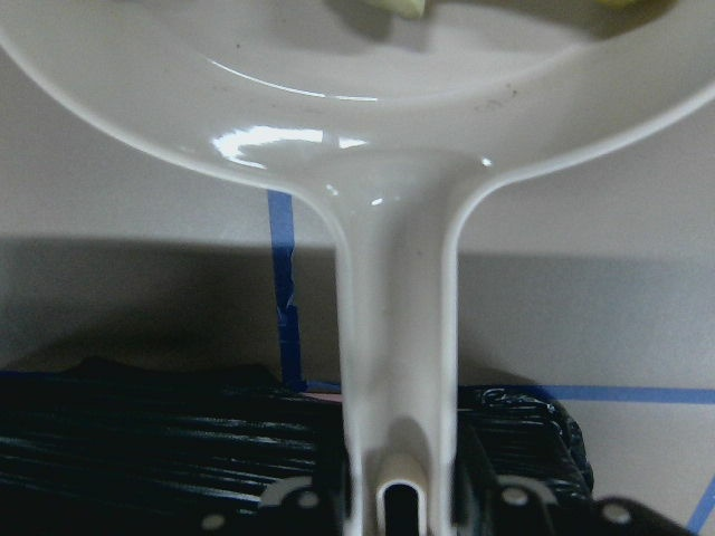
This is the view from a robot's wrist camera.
<question>Measured from the camera, is pixel (528, 53) farther than pixel (49, 73)?</question>
<answer>yep</answer>
<question>Estimate depth: pixel (470, 226).</question>
<answer>0.217 metres</answer>
<question>Please determine how far apart pixel (528, 53) and pixel (27, 88) are.</question>
<answer>0.182 metres</answer>
<question>At what distance from the camera does pixel (623, 34) appear?</question>
<answer>0.162 metres</answer>
<question>how far away is pixel (580, 197) from the camera in this shot</question>
<answer>0.211 metres</answer>
<question>Depth of pixel (579, 333) from the viewer?</question>
<answer>0.243 metres</answer>
